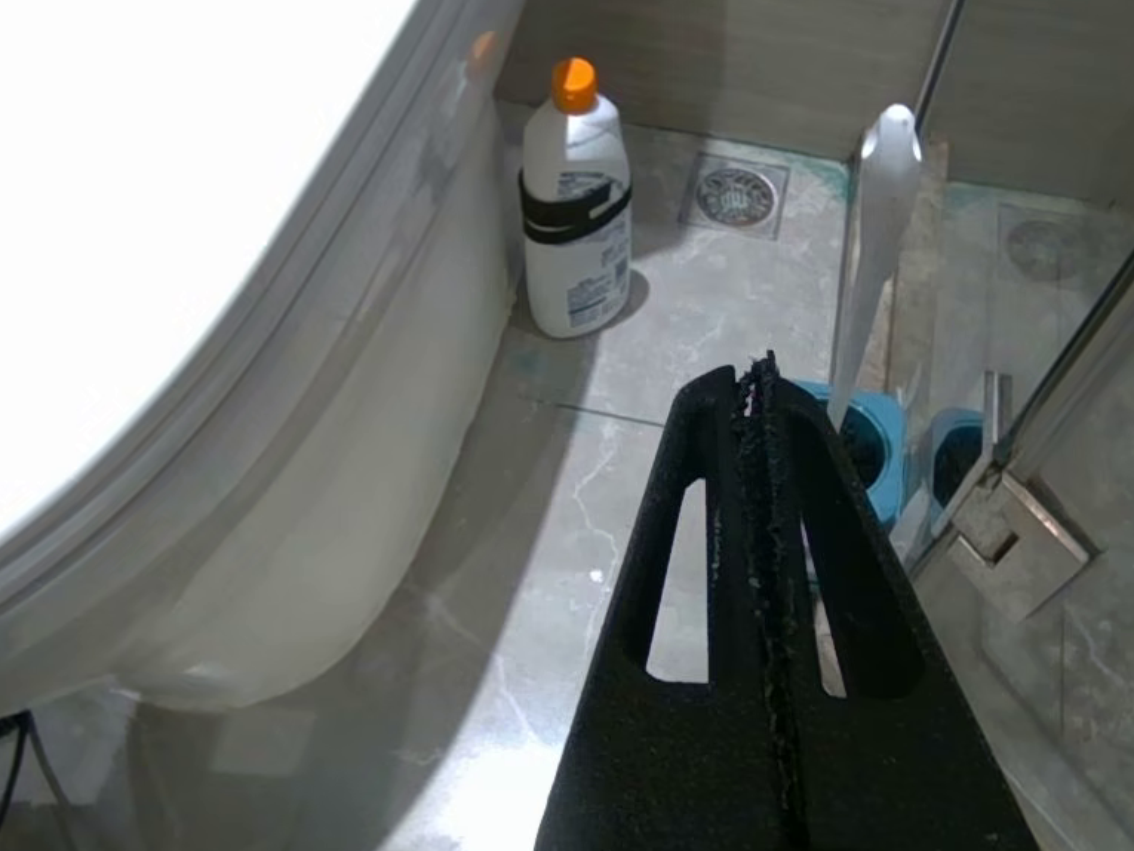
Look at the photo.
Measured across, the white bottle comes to three inches.
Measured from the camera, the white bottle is twenty-eight inches away.
